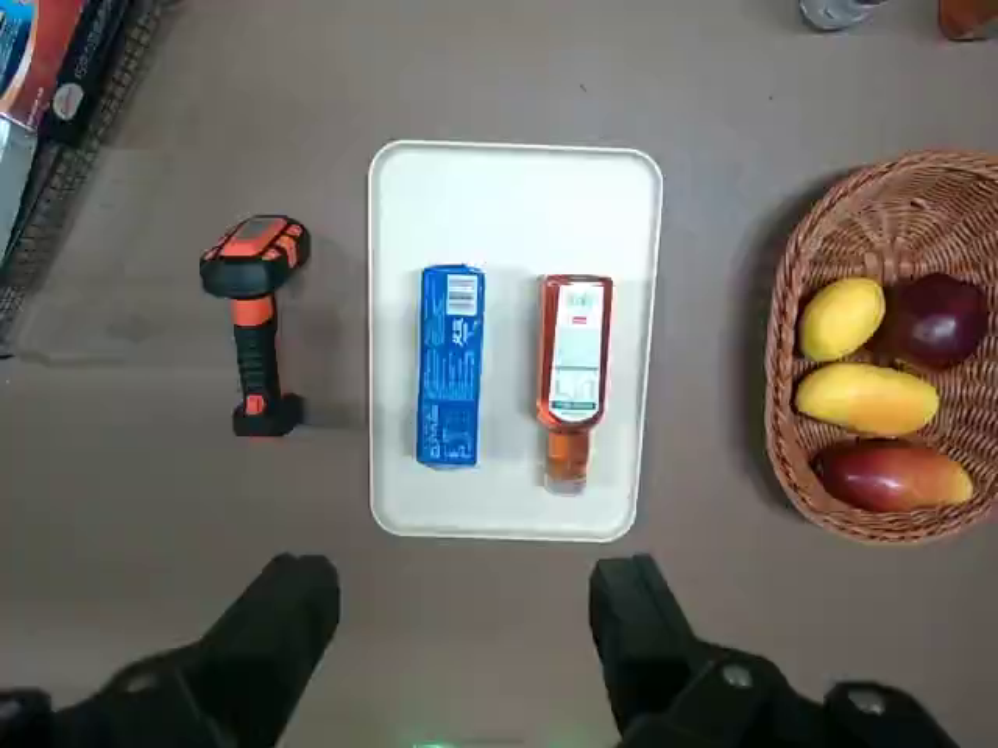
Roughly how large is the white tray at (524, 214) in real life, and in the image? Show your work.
True size ≈ 38.3 cm
Edges: (501, 539), (517, 145)
Apparent size = sqrt((517 - 501)^2 + (539 - 145)^2) = 394 px
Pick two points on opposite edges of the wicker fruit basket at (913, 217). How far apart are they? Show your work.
True size ≈ 33.9 cm
Edges: (881, 164), (881, 543)
Apparent size = 543 - 164 = 379 px
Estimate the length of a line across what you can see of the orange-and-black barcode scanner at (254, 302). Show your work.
True size ≈ 19.5 cm
Edges: (254, 217), (254, 435)
Apparent size = 435 - 217 = 218 px
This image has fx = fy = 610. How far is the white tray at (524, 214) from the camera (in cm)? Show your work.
Distance from the camera = focal length * true size / apparent size = 610 * 38.3 / 394 = 59.3 cm
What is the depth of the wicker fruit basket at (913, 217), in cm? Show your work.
Distance from the camera = focal length * true size / apparent size = 610 * 33.9 / 379 = 54.6 cm
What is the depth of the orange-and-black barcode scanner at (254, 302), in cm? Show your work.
Distance from the camera = focal length * true size / apparent size = 610 * 19.5 / 218 = 54.6 cm
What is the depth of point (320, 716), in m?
0.661
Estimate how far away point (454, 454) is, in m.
0.541
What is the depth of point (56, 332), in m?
0.579
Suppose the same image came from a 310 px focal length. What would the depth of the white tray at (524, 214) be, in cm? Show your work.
Distance from the camera = focal length * true size / apparent size = 310 * 38.3 / 394 = 30.1 cm
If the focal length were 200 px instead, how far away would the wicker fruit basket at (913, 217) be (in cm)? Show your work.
Distance from the camera = focal length * true size / apparent size = 200 * 33.9 / 379 = 17.9 cm
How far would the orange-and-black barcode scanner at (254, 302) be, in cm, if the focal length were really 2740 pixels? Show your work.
Distance from the camera = focal length * true size / apparent size = 2740 * 19.5 / 218 = 245.1 cm
